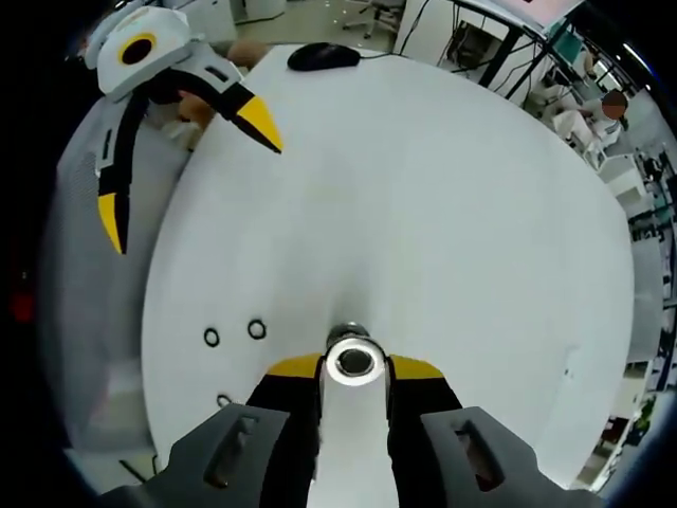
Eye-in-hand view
<question>Let me know the depth of the surface at 492,104. [centimeters] Return JSON.</question>
<answer>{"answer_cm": 26.0}</answer>
<question>I need to know: is the surface at 351,351 nearer the camera than the surface at 182,352 is? Return JSON.</question>
<answer>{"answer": true}</answer>
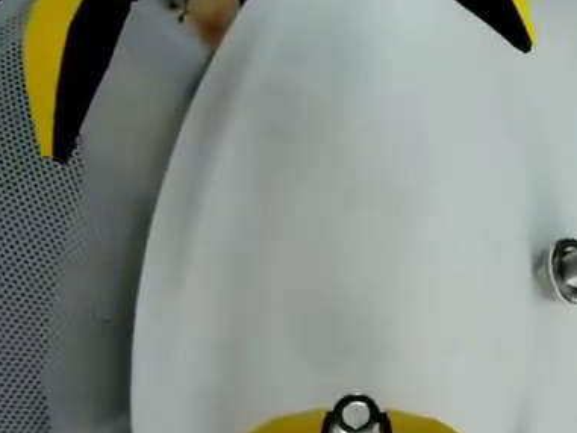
<question>Let me know the depth of the surface at 140,256. [centimeters] Return JSON.</question>
<answer>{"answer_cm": 19.6}</answer>
<question>I need to know: is the surface at 497,255 nearer the camera than the surface at 267,152 is? Return JSON.</question>
<answer>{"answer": true}</answer>
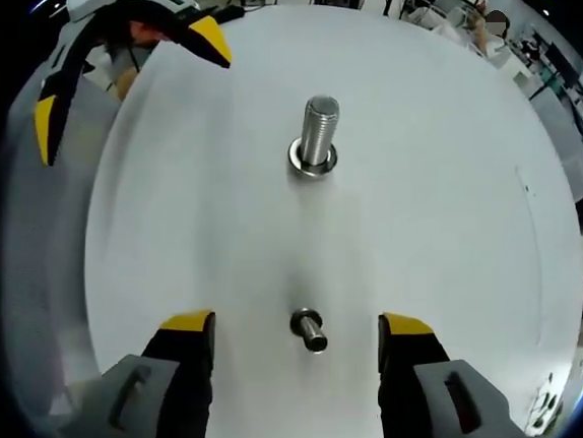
<question>Let me know the depth of the surface at 315,362. [centimeters] Return JSON.</question>
<answer>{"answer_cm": 12.6}</answer>
<question>I need to know: is the surface at 411,235 nearer the camera than the surface at 261,403 is? Return JSON.</question>
<answer>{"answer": false}</answer>
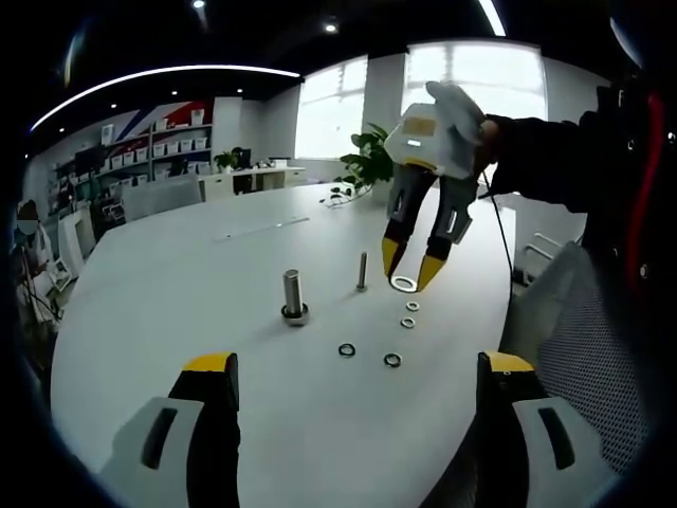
<question>Let me know the depth of the surface at 341,259. [centimeters] Return JSON.</question>
<answer>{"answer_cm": 43.9}</answer>
<question>I need to know: is the surface at 231,189 nearer the camera than the surface at 269,230 is? Return JSON.</question>
<answer>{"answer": false}</answer>
